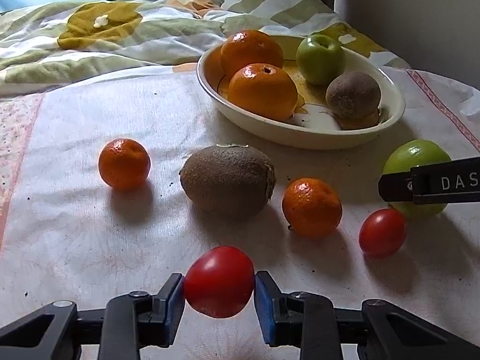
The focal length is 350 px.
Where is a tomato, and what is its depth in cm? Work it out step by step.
Pixel: (219, 281)
Opposite edges: (200, 312), (240, 251)
Apparent size = sqrt((240 - 200)^2 + (312 - 251)^2) = 73 px
Actual size: about 3.0 cm
Depth = focal length * actual size / apparent size = 350 * 3.0 / 73 = 14.4 cm
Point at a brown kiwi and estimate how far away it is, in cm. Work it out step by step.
Pixel: (229, 180)
Opposite edges: (180, 177), (274, 184)
Apparent size = sqrt((274 - 180)^2 + (184 - 177)^2) = 94 px
Actual size: about 6.1 cm
Depth = focal length * actual size / apparent size = 350 * 6.1 / 94 = 22.7 cm
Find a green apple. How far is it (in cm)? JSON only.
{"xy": [320, 57], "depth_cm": 31.5}
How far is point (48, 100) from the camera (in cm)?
33.7
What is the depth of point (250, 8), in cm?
103.4
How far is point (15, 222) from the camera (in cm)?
22.4
